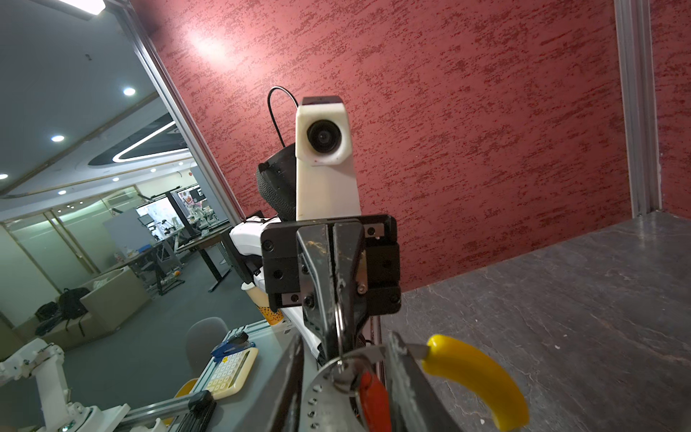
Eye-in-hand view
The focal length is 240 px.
What depth would a depth sensor at the camera report for the red-tagged key at 370,396? I'd say 9.5cm.
The gripper needs to line up with the red-tagged key at 370,396; what side-to-side move does that take? Estimate: 1.2cm to the right.
My camera shows the red-tagged key at 370,396; should I move up or down in this frame to point straight at it? Head down to aim at the red-tagged key at 370,396.
